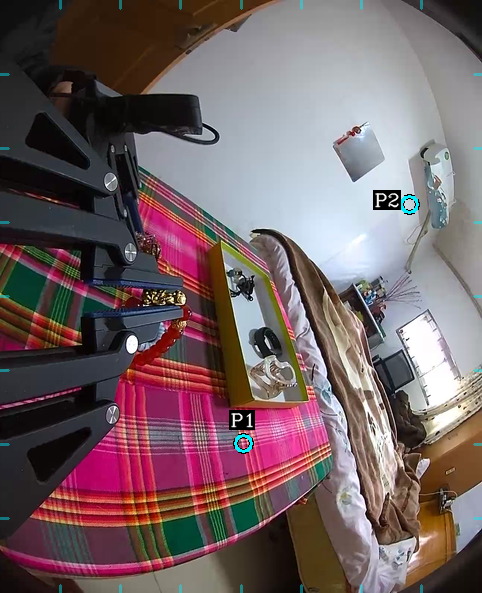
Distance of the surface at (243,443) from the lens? 8.7 inches
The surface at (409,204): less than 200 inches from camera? yes
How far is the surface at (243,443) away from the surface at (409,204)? 102.5 inches
